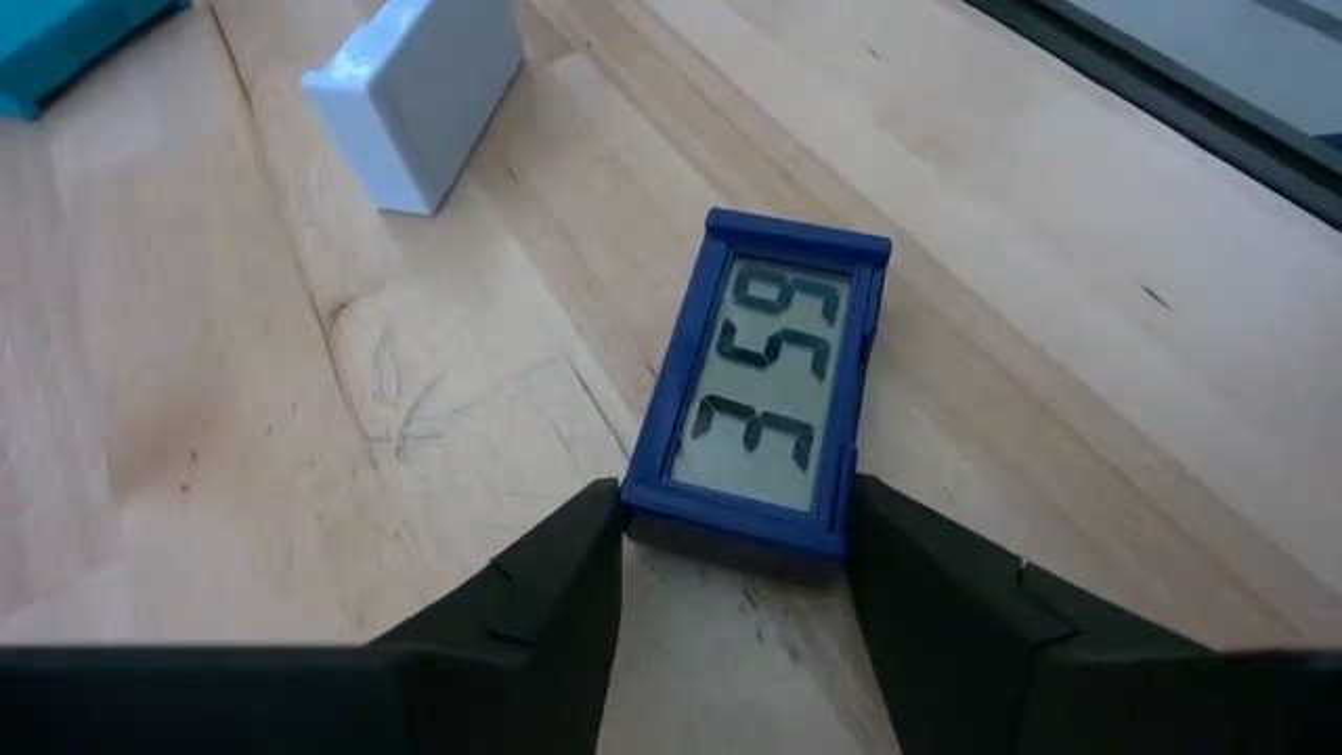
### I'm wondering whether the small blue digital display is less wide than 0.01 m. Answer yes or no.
No.

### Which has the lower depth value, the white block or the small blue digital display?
The small blue digital display.

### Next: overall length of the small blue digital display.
Around 0.060 m.

